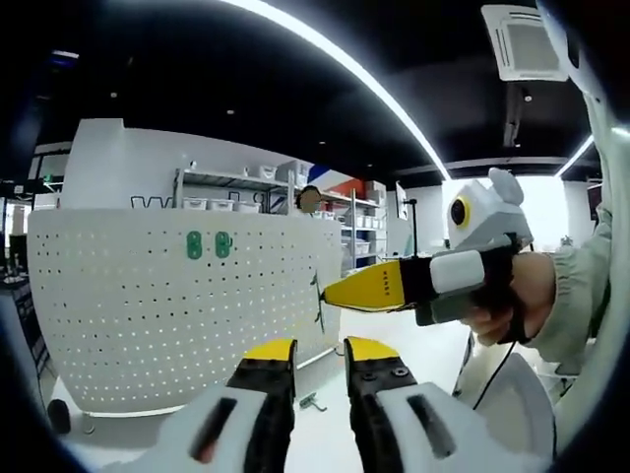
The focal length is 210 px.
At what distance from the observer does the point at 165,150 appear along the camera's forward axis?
201.0 centimetres

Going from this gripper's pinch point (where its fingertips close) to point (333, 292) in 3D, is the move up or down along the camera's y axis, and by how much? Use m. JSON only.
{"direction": "up", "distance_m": 0.020}

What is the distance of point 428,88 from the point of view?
185.2cm

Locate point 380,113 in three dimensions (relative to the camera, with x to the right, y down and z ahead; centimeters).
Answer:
(92.7, -188.9, 260.2)

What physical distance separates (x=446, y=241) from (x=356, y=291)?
4.251 meters

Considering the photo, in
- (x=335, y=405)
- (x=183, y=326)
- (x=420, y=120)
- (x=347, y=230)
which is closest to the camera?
(x=183, y=326)

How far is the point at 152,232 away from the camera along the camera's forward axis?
238mm

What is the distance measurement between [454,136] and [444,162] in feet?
4.298

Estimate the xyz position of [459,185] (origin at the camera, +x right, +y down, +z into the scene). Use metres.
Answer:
(3.975, -1.545, 4.767)

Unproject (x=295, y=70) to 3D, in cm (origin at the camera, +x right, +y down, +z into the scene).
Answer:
(-24.1, -181.3, 167.0)

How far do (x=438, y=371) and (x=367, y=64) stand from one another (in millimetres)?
2562

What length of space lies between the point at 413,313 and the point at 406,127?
332.5 cm

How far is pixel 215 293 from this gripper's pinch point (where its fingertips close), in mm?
259

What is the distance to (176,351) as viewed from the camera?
0.826 ft

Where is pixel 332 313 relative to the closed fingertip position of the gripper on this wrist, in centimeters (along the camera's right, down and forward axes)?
(4.0, 14.6, 41.1)

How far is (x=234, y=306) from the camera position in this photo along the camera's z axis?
1.115 ft

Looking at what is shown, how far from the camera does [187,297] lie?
0.278 m

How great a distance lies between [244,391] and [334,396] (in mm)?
390

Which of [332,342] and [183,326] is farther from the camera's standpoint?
[332,342]

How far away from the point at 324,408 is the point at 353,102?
3.020 meters

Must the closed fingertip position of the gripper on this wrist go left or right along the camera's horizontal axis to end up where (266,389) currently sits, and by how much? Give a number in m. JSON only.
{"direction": "left", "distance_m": 0.017}

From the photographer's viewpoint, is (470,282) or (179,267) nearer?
(470,282)

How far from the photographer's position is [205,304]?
0.300 m

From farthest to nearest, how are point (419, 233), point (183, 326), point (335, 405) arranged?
point (419, 233) > point (335, 405) > point (183, 326)

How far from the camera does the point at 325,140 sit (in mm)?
3347

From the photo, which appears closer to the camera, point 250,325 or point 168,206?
point 250,325

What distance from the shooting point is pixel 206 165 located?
2483mm
